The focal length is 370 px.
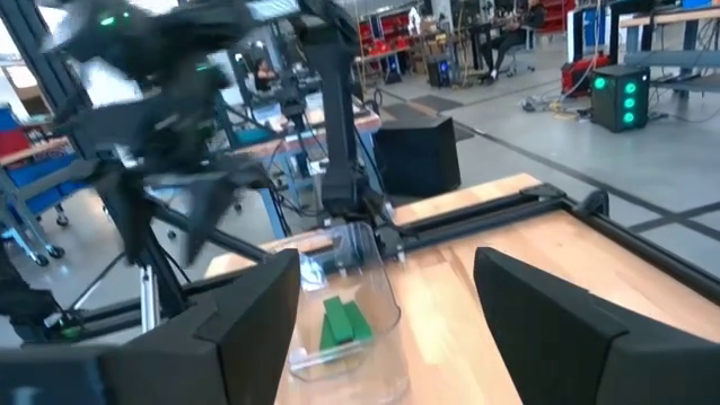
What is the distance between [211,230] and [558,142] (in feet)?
11.62

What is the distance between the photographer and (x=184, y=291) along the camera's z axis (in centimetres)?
66.4

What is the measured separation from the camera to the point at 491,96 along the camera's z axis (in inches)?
207.64

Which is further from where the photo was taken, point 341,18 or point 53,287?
point 53,287

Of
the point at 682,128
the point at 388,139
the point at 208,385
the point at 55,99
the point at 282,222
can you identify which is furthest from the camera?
the point at 682,128

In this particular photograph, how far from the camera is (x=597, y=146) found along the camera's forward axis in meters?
2.98

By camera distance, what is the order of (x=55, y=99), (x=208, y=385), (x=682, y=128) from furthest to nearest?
(x=682, y=128) > (x=55, y=99) > (x=208, y=385)

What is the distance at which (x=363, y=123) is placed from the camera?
71.00 inches

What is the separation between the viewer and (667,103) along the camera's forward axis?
347.4 cm

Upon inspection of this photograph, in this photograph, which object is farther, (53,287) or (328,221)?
(53,287)

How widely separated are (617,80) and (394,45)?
3.18 m

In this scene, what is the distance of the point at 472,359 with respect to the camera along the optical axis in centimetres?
42.3

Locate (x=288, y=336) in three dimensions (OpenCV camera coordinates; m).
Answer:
(-0.018, 0.033, 0.089)

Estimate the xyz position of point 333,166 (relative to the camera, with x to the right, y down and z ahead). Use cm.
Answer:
(-4.5, -6.1, 60.8)

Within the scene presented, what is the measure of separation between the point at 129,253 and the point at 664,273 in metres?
0.78

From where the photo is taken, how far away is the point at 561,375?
0.07 metres

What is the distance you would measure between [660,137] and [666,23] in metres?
1.10

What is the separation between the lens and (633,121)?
311.9 centimetres

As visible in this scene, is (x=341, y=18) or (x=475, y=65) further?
(x=475, y=65)

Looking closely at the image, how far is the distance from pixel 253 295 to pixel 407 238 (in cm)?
60.8

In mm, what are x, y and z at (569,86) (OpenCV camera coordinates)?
(2455, -1365, 4206)

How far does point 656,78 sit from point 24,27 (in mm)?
4484

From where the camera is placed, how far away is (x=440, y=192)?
8.417 ft
